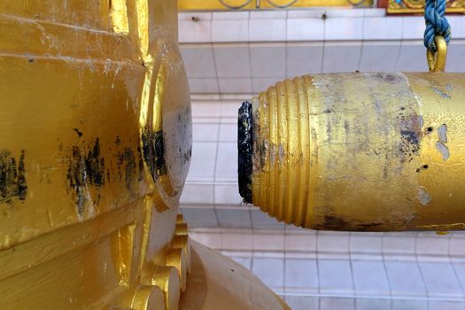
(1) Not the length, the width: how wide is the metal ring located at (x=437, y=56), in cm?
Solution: roughly 3.0 centimeters
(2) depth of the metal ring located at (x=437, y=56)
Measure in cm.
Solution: roughly 101.6 centimeters
